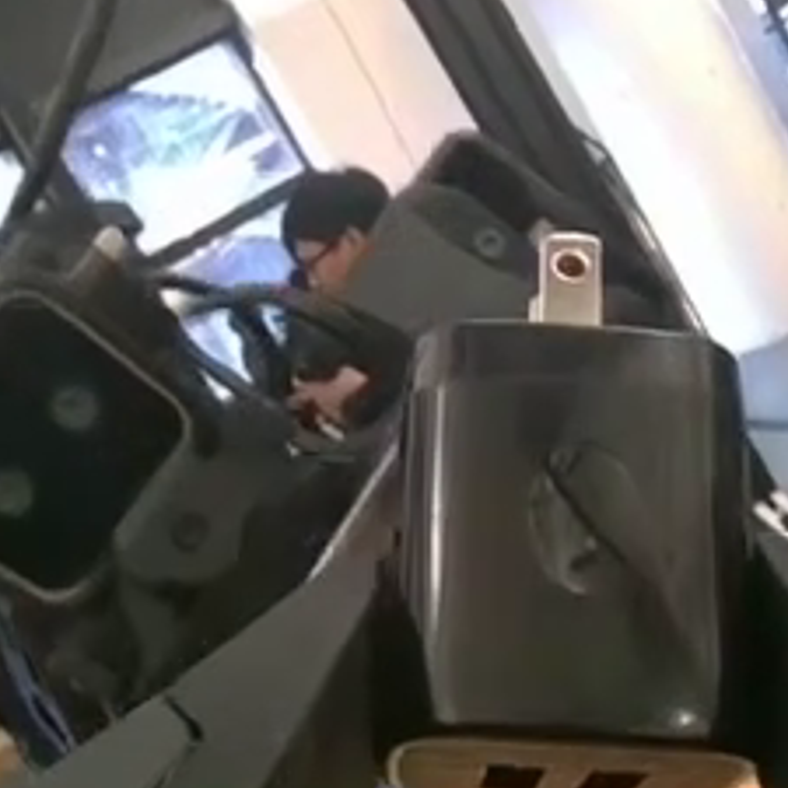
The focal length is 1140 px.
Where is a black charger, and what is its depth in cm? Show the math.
Location: (579, 537)
Edge pixels: (407, 516), (747, 530)
Size in the image = √((747 − 407)² + (530 − 516)²) = 340 px
Real size ≈ 2.8 cm
Distance from the camera = focal length × real size / size in the image = 1140 × 2.8 / 340 = 9.4 cm
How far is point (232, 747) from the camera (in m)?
0.07
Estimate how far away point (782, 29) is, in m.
4.52
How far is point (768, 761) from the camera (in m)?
0.09
